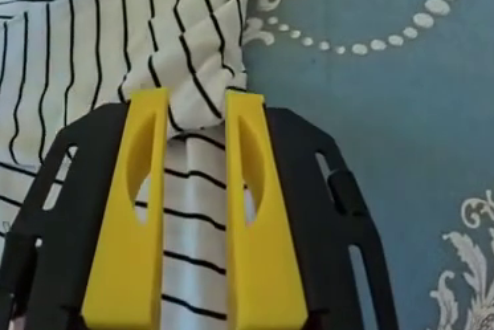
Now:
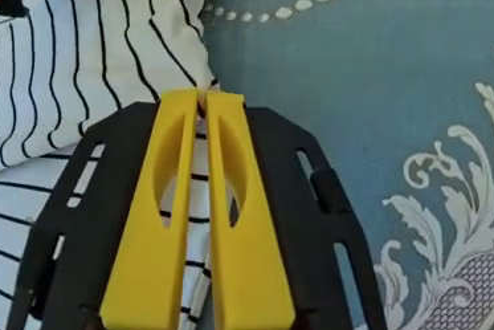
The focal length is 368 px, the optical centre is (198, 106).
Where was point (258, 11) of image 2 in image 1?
[334, 41]
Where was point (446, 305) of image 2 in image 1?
[486, 328]
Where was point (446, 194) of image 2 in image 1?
[493, 235]
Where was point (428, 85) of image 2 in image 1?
[482, 139]
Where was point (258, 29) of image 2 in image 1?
[332, 59]
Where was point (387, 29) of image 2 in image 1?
[451, 83]
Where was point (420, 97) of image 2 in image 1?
[476, 148]
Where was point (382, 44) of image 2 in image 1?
[446, 95]
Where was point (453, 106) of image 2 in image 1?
out of view
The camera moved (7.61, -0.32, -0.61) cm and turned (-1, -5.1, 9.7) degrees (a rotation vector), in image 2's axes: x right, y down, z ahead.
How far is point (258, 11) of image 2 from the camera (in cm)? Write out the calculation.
Match in image 1: (334, 41)
Lens distortion: too large to triangulate
Estimated depth ≈ 27.4 cm
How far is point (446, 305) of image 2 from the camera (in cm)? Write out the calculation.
Match in image 1: (486, 328)
Lens distortion: too large to triangulate
Estimated depth ≈ 14.4 cm
